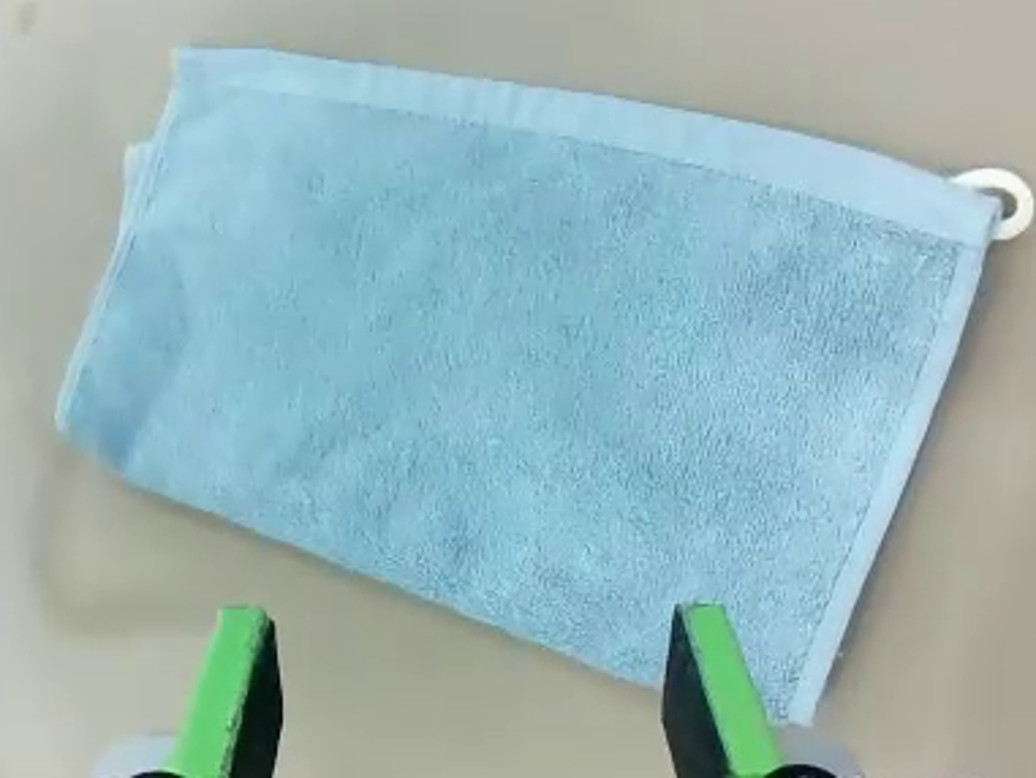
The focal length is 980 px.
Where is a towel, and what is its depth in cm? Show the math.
Pixel: (523, 368)
Edge pixels: (429, 600), (596, 97)
Size in the image = √((596 - 429)² + (600 - 97)²) = 530 px
Real size ≈ 18.6 cm
Depth = focal length · real size / size in the image = 980 · 18.6 / 530 = 34.4 cm
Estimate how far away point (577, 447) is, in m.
0.32
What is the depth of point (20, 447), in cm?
48.6
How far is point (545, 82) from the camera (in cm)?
33.5
